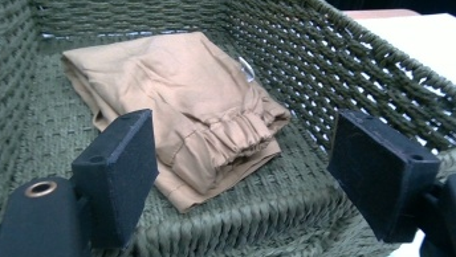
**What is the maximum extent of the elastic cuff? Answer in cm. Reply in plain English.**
Measured along its longest side, the elastic cuff is about 4.7 cm.

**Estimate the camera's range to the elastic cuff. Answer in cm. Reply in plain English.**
The elastic cuff sits 21.4 cm from the camera.

